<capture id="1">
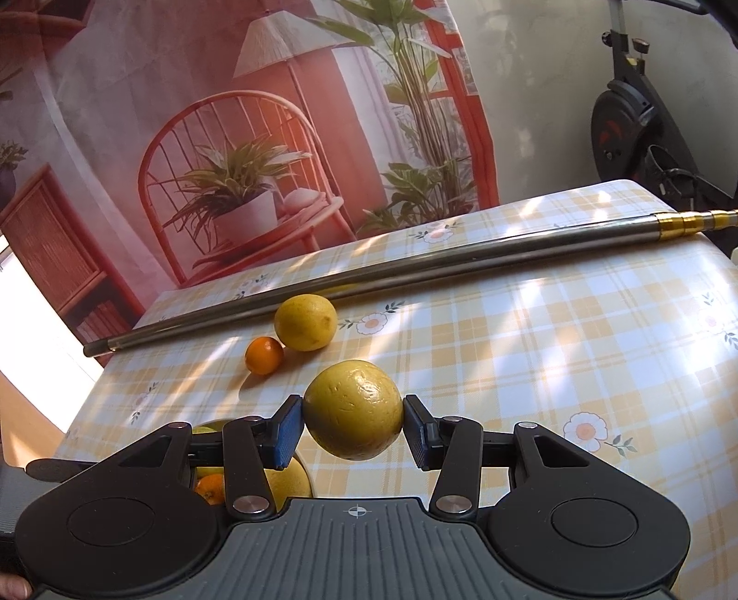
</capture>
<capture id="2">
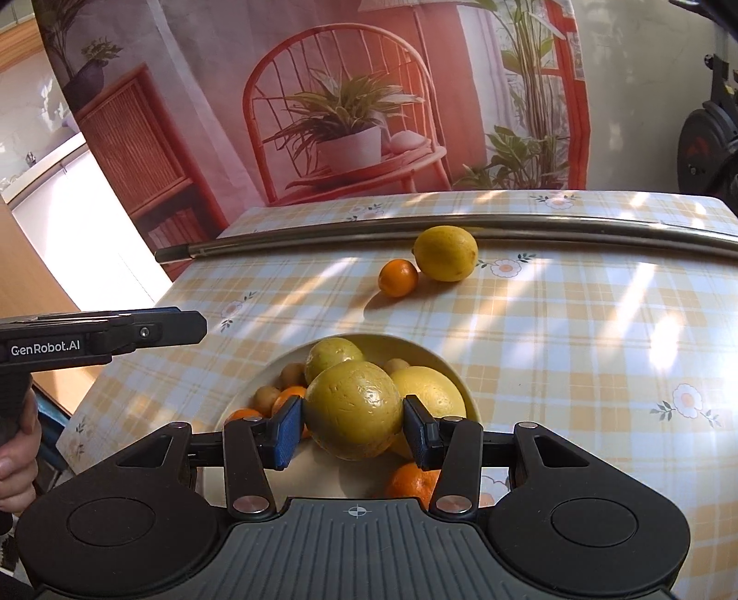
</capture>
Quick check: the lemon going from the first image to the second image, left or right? right
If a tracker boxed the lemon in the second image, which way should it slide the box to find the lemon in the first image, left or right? left
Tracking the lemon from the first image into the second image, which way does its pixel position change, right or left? right
